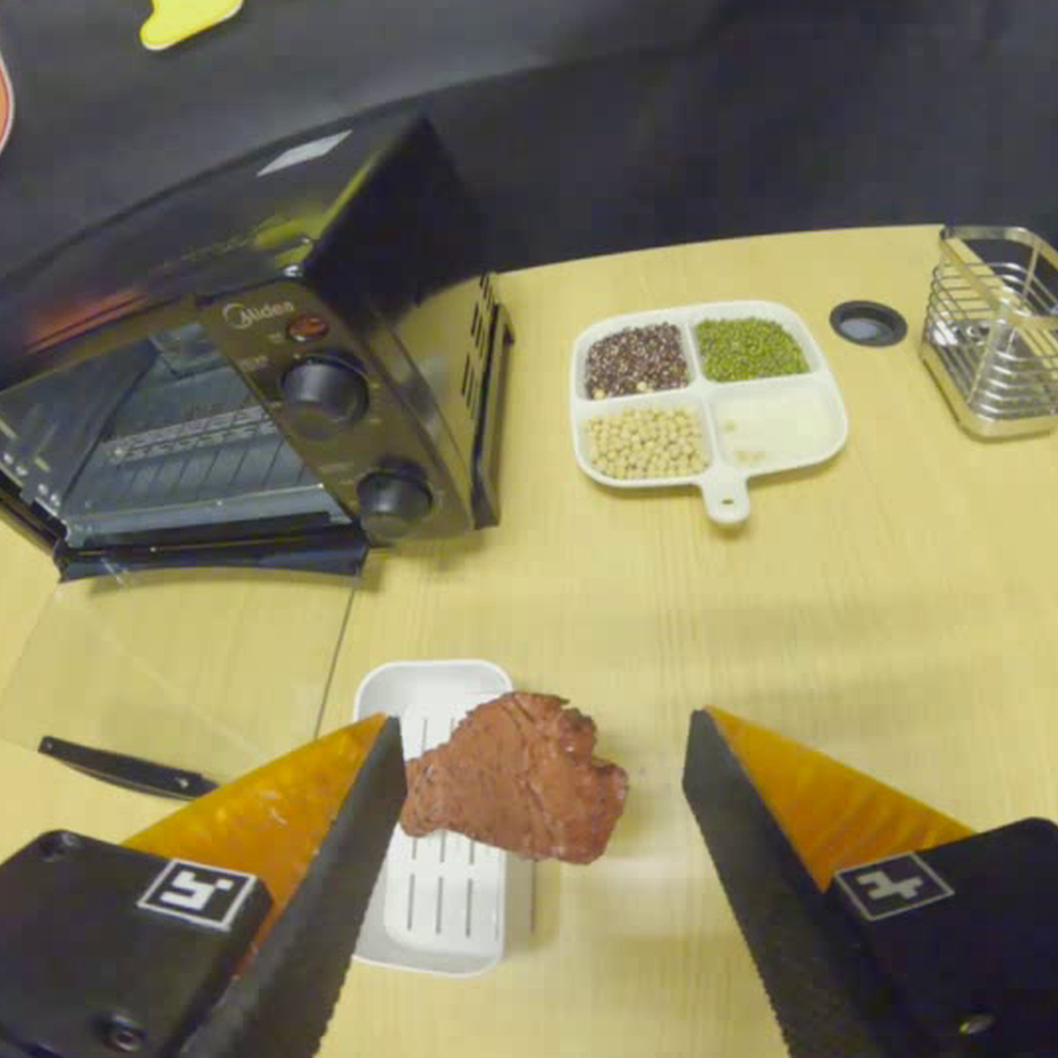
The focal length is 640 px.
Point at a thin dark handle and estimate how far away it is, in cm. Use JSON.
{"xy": [125, 770], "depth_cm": 24.1}
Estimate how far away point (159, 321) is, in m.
0.213
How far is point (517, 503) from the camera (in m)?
0.361
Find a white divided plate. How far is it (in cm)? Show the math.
Location: (710, 398)
Opposite edges: (569, 422), (846, 408)
Span in the image = √((846 - 569)² + (422 - 408)²) = 277 px
Physical span ≈ 16.3 cm
Depth = focal length · physical span / span in the image = 640 · 16.3 / 277 = 37.7 cm
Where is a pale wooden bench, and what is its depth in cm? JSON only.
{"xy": [964, 625], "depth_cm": 25.3}
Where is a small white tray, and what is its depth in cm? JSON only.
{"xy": [443, 892], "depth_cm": 20.2}
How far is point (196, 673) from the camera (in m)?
0.322
